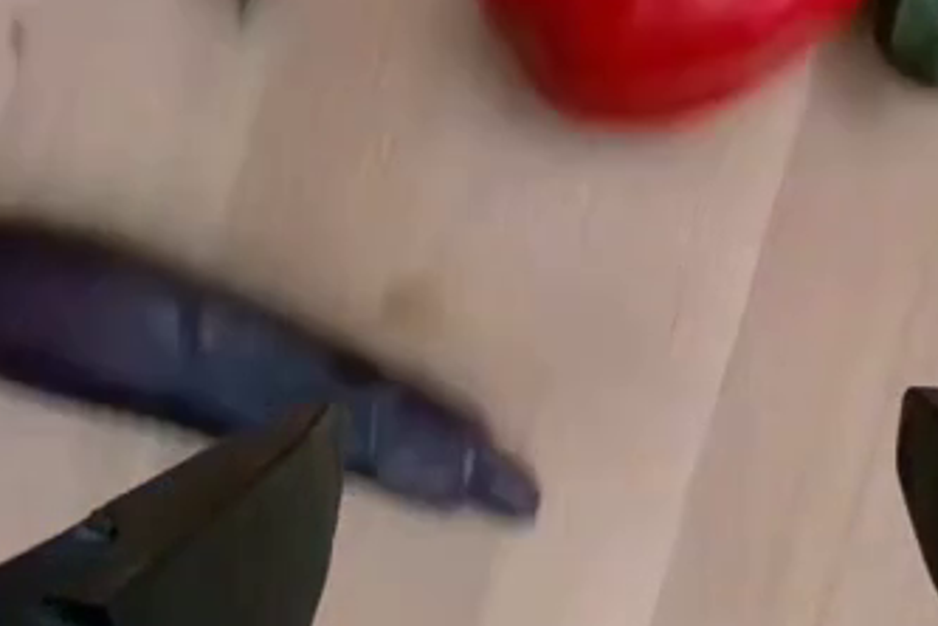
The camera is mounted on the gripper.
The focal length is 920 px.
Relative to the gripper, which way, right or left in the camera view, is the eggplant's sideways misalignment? left
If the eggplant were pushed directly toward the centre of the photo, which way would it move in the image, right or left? right
